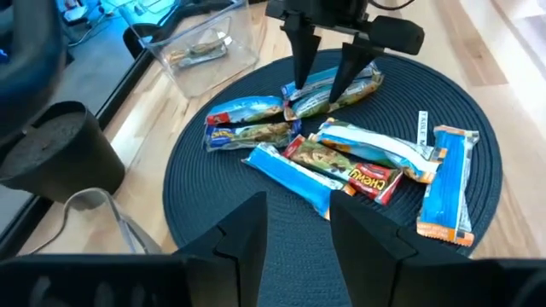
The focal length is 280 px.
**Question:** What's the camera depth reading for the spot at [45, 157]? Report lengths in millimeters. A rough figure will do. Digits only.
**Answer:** 294

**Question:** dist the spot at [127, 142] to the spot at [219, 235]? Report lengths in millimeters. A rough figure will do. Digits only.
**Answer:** 415

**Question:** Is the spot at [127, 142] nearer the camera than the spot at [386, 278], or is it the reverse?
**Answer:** spot at [386, 278]

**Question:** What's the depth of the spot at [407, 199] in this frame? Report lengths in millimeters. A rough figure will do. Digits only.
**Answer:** 259

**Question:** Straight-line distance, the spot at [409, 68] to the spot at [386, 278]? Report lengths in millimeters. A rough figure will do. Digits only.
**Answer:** 383

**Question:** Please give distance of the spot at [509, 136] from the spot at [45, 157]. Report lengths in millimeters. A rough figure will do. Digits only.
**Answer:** 488

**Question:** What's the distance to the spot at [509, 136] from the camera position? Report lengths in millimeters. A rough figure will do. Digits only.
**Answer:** 280

